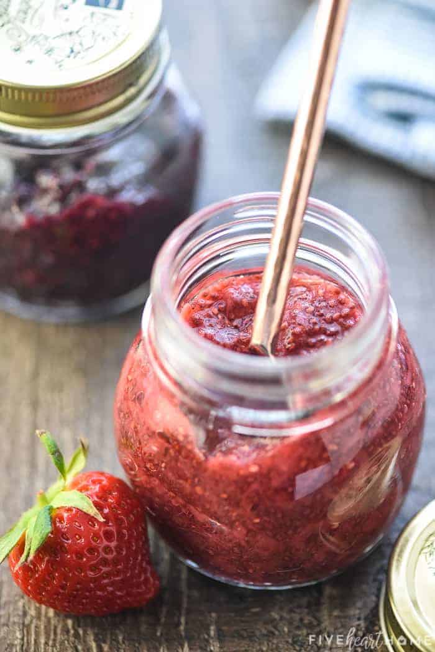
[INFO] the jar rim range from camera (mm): 333
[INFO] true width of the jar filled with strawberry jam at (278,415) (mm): 78
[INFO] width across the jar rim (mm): 57
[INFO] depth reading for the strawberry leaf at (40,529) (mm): 365
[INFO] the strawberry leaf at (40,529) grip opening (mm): 4
